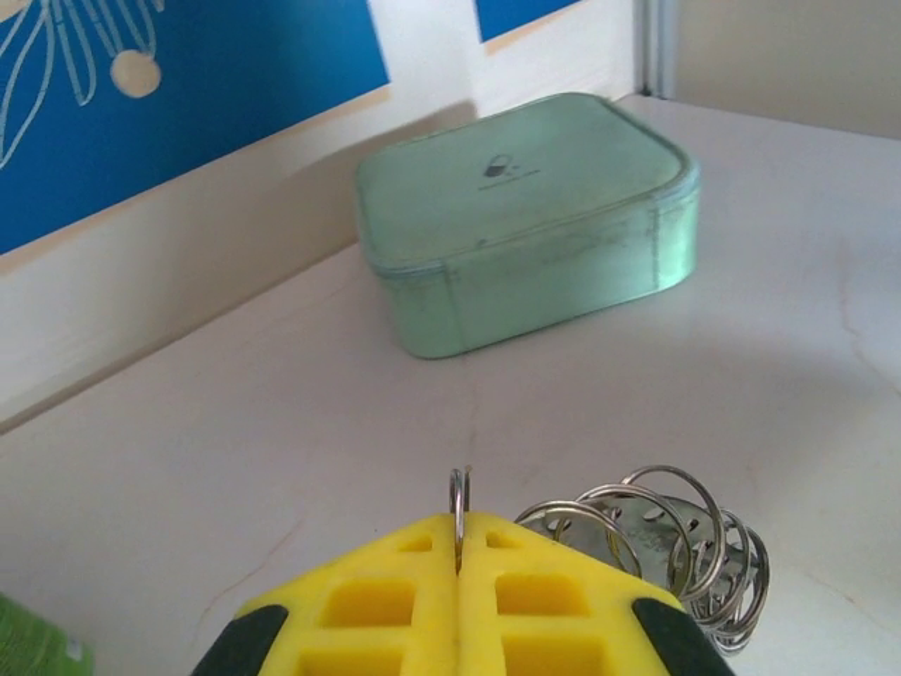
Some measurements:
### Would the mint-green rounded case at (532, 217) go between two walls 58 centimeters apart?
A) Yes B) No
A

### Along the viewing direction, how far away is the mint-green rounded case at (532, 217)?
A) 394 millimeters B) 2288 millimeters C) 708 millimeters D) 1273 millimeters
A

